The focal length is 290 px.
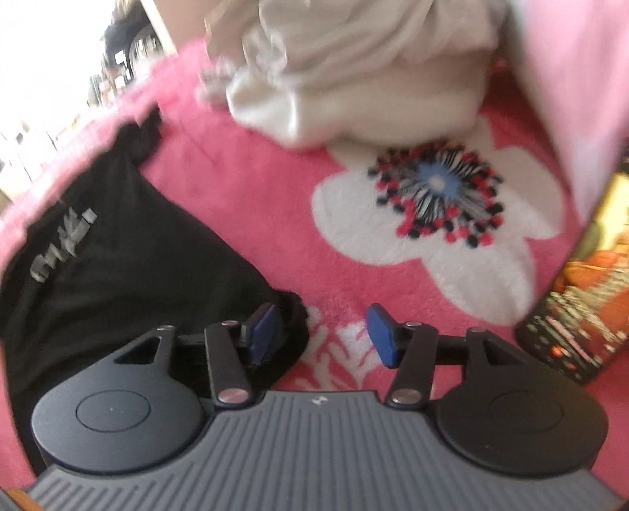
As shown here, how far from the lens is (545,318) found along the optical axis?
0.155 meters

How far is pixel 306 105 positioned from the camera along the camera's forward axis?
0.861 feet

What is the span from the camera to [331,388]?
0.174 m

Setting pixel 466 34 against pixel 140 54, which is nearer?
pixel 466 34

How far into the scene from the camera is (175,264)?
24.0 centimetres

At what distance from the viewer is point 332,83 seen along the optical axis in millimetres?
233

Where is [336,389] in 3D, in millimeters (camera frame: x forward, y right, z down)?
(173, 10, 89)

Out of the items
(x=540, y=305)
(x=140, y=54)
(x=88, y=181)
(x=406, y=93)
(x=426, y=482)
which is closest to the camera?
(x=426, y=482)

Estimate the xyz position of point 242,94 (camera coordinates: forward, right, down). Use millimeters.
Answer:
(330, -101, -202)

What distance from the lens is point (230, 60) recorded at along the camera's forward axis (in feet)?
1.017

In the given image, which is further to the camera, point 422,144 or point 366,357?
point 422,144

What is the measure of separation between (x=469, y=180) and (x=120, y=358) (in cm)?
27.1

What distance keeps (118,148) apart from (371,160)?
39.6cm

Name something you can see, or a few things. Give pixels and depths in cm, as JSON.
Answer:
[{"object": "shirt", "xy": [118, 256], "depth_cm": 25.8}]

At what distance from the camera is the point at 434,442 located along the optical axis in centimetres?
4.4

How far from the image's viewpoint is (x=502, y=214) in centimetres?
21.0

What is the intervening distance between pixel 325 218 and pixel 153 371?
0.199 meters

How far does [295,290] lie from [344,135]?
15.2cm
